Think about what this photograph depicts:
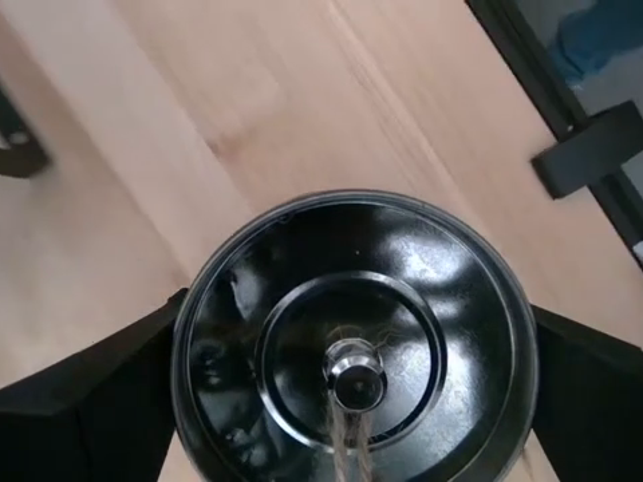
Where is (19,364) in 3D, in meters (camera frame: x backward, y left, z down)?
(-0.211, 0.152, 0.062)

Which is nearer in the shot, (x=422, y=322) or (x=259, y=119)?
(x=422, y=322)

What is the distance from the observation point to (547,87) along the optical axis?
229 millimetres

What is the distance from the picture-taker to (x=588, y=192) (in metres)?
0.229

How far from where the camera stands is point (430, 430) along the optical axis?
84mm

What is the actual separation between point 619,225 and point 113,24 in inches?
11.02

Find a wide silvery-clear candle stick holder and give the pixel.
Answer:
[351,340]

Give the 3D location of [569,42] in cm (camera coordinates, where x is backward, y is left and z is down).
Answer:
(-94.1, -53.4, -42.8)

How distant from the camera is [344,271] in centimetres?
8.1

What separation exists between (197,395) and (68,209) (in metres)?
0.175

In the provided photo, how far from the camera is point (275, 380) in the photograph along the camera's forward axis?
0.268 feet

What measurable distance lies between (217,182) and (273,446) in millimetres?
159

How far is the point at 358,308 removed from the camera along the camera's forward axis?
0.269 feet

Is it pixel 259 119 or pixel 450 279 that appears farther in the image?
pixel 259 119

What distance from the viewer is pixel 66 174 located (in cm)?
21.3

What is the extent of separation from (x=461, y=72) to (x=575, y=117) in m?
0.065

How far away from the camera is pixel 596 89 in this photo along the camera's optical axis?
1.086 meters
